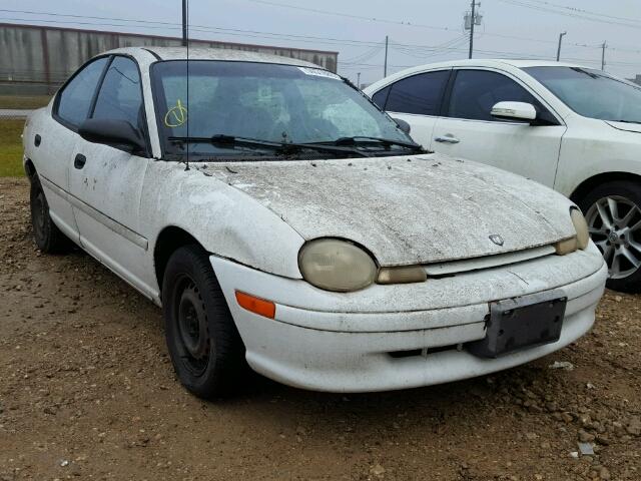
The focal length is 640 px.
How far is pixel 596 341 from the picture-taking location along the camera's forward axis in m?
3.50

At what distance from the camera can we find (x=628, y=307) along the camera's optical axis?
3998 mm

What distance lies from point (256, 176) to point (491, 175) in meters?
1.24

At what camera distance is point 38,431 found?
2.57 meters

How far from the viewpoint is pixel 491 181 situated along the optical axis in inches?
124

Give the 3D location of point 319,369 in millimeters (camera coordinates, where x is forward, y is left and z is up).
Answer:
(2316, 2, -465)

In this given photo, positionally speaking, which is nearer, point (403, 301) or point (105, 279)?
point (403, 301)

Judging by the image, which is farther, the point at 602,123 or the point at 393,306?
the point at 602,123

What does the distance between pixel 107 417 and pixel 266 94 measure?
5.99 feet

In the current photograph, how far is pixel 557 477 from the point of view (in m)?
2.31

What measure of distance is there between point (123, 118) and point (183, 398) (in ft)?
5.27

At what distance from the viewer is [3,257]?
16.2 ft

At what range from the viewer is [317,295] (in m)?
2.24

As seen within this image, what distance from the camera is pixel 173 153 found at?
3.07 m

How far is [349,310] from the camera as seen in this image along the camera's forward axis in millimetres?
2225

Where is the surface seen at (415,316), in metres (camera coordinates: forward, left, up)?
(2.25, -0.33, -0.27)

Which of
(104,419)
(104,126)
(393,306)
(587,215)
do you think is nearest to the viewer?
(393,306)

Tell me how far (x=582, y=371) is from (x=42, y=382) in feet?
8.44

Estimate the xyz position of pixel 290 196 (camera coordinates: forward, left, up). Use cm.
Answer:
(259, 12, 18)

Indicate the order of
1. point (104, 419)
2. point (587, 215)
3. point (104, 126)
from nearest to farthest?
point (104, 419) < point (104, 126) < point (587, 215)

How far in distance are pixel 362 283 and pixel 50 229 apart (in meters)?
3.31

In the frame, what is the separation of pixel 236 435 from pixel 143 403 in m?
0.50

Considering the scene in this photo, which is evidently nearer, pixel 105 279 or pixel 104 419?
pixel 104 419
